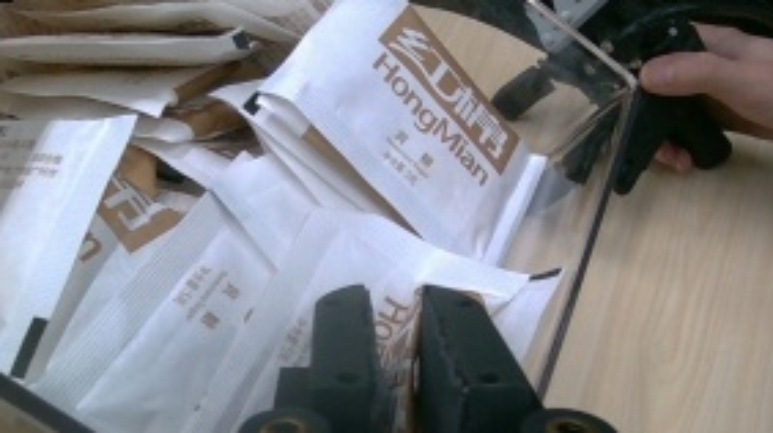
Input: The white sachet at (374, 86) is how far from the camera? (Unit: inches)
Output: 5.1 in.
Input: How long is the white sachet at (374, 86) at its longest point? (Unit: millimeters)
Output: 69 mm.
